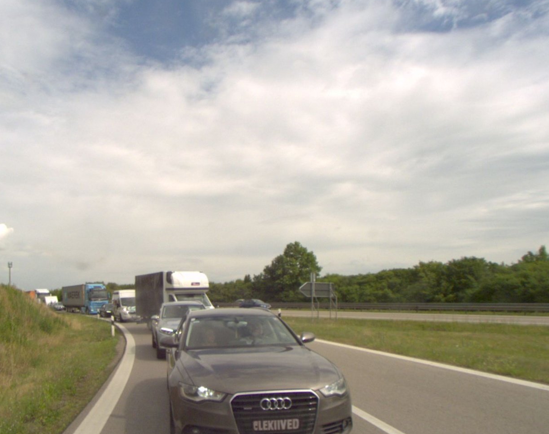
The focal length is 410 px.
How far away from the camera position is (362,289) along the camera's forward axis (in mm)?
65772

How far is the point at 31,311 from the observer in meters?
21.7

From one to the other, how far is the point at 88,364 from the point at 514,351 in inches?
562

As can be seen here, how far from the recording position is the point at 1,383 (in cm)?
865

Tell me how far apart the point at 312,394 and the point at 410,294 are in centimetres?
5988

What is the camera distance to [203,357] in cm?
560

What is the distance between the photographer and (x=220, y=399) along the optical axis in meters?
3.48

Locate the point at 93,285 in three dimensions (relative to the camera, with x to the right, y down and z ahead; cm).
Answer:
(-2286, 813, 4786)

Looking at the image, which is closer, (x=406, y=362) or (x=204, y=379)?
(x=204, y=379)

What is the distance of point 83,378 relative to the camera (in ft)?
26.3

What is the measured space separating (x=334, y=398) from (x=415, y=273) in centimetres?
6606

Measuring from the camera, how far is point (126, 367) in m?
9.79

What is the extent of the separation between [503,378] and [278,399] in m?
6.82

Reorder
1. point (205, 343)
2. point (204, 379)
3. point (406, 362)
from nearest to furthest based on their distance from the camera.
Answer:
point (204, 379) → point (205, 343) → point (406, 362)

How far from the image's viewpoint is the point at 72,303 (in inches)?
2141

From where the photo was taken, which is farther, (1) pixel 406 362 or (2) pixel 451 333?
(2) pixel 451 333

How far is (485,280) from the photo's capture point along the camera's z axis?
58974mm

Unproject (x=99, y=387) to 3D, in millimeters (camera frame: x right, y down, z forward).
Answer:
(-3632, 3446, 7515)

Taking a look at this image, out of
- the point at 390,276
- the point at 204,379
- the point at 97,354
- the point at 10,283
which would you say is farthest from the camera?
the point at 390,276

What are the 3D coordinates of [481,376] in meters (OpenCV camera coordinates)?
(4.13, 3.30, 8.98)

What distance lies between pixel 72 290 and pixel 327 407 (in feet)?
196

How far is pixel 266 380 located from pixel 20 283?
119ft

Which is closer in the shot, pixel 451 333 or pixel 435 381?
pixel 435 381
